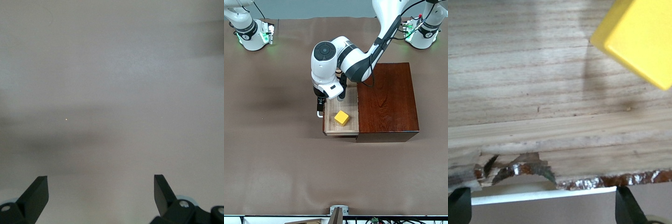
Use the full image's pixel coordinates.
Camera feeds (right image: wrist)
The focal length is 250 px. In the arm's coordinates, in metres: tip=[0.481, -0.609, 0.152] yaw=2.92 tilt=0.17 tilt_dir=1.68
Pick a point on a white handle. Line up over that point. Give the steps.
White handle: pixel (532, 194)
Where the gripper would land: (543, 184)
Error right in the image ≈ -0.009 m
Error up in the image ≈ -0.006 m
Image right, in the arm's axes = (cos(yaw), sin(yaw)) = (cos(2.92), sin(2.92)) = (-0.976, 0.220)
Image up, in the arm's axes = (-sin(yaw), cos(yaw)) = (-0.220, -0.976)
Move = error right * image right + error up * image up = -0.009 * (-0.976, 0.220) + (-0.006) * (-0.220, -0.976) = (0.010, 0.004) m
New position = tip + move = (0.481, -0.609) + (0.010, 0.004) = (0.491, -0.605) m
Distance to move = sqrt(0.010^2 + 0.004^2) = 0.011 m
Lined up to begin with (within 0.02 m)? 0.011 < 0.02, so yes
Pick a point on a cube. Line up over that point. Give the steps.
Cube: pixel (657, 28)
Where the gripper would land: (543, 184)
Error right in the image ≈ 0.067 m
Error up in the image ≈ 0.109 m
Image right, in the arm's axes = (cos(yaw), sin(yaw)) = (cos(2.92), sin(2.92)) = (-0.976, 0.220)
Image up, in the arm's axes = (-sin(yaw), cos(yaw)) = (-0.220, -0.976)
Move = error right * image right + error up * image up = 0.067 * (-0.976, 0.220) + 0.109 * (-0.220, -0.976) = (-0.089, -0.092) m
New position = tip + move = (0.481, -0.609) + (-0.089, -0.092) = (0.392, -0.701) m
Distance to move = sqrt((-0.089)^2 + (-0.092)^2) = 0.128 m
Lined up to begin with (within 0.02 m)? 0.128 >= 0.02, so no
